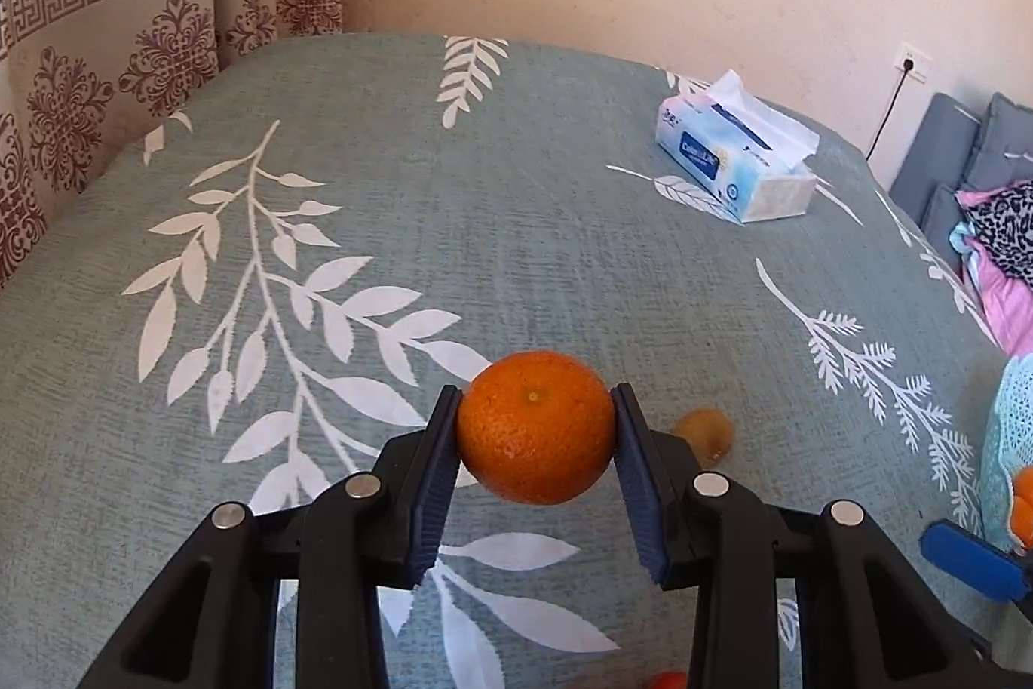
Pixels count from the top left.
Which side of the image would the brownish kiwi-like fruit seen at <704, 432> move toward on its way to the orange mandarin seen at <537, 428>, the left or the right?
Left.
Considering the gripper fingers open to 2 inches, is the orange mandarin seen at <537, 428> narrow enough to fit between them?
Yes.
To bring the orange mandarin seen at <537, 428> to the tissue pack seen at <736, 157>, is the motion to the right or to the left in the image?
Right.
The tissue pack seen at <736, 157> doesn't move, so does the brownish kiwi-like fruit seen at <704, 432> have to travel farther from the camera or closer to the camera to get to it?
Farther.
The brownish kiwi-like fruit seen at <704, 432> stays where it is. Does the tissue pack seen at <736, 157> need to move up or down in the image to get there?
Down.
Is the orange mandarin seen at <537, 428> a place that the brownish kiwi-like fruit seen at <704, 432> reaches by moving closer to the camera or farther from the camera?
Closer.
